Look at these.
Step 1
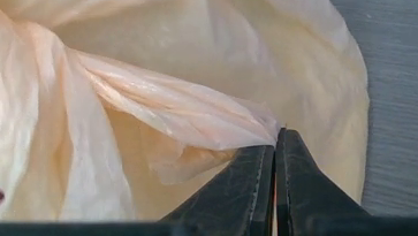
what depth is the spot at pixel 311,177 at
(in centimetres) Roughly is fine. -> ~10 centimeters
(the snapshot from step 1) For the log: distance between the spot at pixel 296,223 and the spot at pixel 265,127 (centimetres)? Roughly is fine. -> ~5 centimeters
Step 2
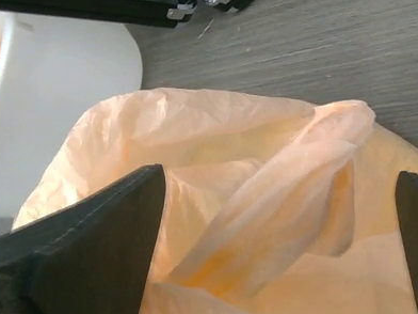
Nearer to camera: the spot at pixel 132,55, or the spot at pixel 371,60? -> the spot at pixel 371,60
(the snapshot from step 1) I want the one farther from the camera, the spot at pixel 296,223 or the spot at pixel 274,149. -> the spot at pixel 274,149
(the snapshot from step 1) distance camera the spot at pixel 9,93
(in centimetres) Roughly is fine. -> ~12 centimeters
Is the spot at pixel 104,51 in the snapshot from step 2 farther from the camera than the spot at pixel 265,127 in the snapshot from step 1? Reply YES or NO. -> YES
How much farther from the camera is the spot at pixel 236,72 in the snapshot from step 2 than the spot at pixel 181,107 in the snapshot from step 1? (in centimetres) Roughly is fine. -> 27 centimeters
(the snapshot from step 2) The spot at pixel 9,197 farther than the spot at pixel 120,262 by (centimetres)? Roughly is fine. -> ~35 centimeters
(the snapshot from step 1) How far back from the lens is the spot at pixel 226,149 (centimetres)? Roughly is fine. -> ~13 centimeters
